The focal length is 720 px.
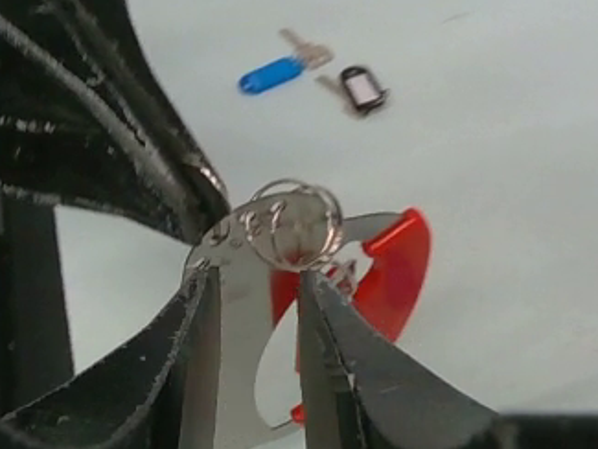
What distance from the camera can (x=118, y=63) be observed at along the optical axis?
0.17 m

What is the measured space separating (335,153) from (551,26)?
0.20m

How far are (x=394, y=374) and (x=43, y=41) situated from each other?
0.407 ft

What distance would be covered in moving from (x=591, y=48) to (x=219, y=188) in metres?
0.41

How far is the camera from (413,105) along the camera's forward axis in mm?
482

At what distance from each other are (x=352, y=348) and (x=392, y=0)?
1.621 feet

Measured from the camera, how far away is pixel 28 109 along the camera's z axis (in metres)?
0.20

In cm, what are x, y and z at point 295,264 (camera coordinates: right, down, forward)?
(-0.1, 1.0, 18.1)

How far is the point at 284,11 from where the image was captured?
0.56 metres

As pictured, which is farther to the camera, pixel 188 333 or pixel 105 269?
pixel 105 269

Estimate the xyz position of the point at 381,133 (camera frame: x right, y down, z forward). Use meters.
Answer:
(0.053, -0.059, 0.468)

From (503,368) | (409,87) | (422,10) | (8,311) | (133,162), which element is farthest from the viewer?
(422,10)

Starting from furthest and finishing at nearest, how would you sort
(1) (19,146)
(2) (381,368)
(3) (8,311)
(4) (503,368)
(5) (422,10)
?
1. (5) (422,10)
2. (3) (8,311)
3. (4) (503,368)
4. (1) (19,146)
5. (2) (381,368)

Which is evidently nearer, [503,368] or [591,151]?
[503,368]

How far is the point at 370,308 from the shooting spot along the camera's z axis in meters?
0.22

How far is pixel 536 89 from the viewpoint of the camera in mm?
482

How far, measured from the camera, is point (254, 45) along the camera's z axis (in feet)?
1.75

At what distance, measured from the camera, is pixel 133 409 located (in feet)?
0.26

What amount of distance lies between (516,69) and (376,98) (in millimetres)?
101

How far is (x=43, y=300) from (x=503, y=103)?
12.36 inches

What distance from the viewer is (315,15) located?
0.55m

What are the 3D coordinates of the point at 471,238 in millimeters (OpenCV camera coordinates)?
(97, 8, 412)

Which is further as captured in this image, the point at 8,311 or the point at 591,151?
the point at 591,151
